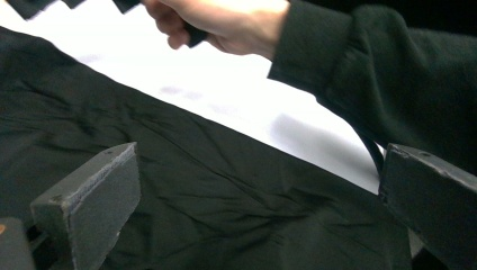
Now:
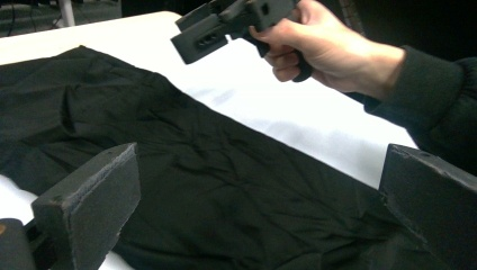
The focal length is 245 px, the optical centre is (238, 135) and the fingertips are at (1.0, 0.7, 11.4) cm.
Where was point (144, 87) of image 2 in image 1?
[17, 53]
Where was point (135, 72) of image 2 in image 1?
[6, 35]
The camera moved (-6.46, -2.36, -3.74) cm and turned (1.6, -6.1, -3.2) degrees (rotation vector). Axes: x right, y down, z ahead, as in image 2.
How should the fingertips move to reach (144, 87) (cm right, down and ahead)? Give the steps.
Match in image 1: (17, 53)
Lens distortion: small
Without the rotation = (17, 53) rotated by (-1.6, 6.1, 3.2) degrees = (66, 56)
Disparity in x = 66 − 144 = -78 px
Pixels from centre = 66 − 238 = -172 px
Depth = (focal length × move right − pixels from centre × move ahead) ÷ disparity = (245 × (-6.46) − (-172) × (-3.74)) ÷ (-78) = (-1582.7 − 643.28) ÷ (-78) = -2225.98 ÷ (-78) = 28.5 cm
Right of the camera = (x − centre x) × depth ÷ focal length = (144 − 238) × 28.5 ÷ 245 = -10.9 cm
Down from the camera = (y − centre y) × depth ÷ focal length = (87 − 135) × 28.5 ÷ 245 = -5.6 cm
Offset = (right, down, depth) − fingertips = (-10.9, -5.6, 28.5) − (1.0, 0.7, 11.4) = (-11.9, -6.3, 17.1) cm
Is that point where the fingertips would close? no
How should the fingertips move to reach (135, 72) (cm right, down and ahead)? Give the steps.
Match in image 1: (6, 35)
Lens distortion: small
Without the rotation = (6, 35) rotated by (-1.6, 6.1, 3.2) degrees = (58, 40)
Disparity in x = 58 − 135 = -77 px
Pixels from centre = 58 − 238 = -180 px
Depth = (focal length × move right − pixels from centre × move ahead) ÷ disparity = (245 × (-6.46) − (-180) × (-3.74)) ÷ (-77) = (-1582.7 − 673.2) ÷ (-77) = -2255.9 ÷ (-77) = 29.3 cm
Right of the camera = (x − centre x) × depth ÷ focal length = (135 − 238) × 29.3 ÷ 245 = -12.3 cm
Down from the camera = (y − centre y) × depth ÷ focal length = (72 − 135) × 29.3 ÷ 245 = -7.5 cm
Offset = (right, down, depth) − fingertips = (-12.3, -7.5, 29.3) − (1.0, 0.7, 11.4) = (-13.3, -8.2, 17.9) cm
Is that point where the fingertips would close? no
